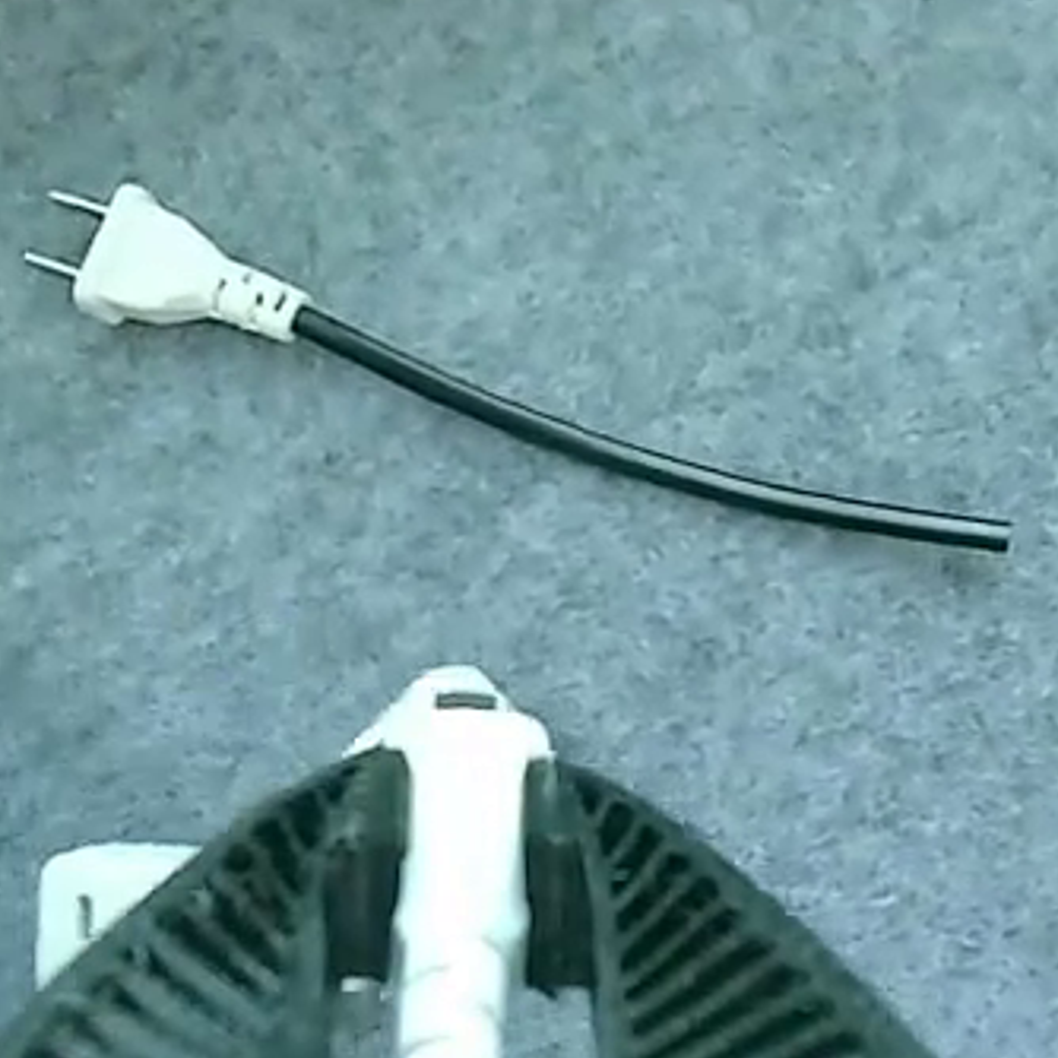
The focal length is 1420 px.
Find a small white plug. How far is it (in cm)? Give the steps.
Position in the image: (147, 267)
Endpoints: (134, 318), (195, 226)
Apparent size = √((195 - 134)² + (318 - 226)²) = 110 px
Actual size ≈ 2.0 cm
Distance from the camera = focal length · actual size / apparent size = 1420 · 2.0 / 110 = 25.8 cm
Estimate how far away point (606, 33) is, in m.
0.266
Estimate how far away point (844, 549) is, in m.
0.251
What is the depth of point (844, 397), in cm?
25.3
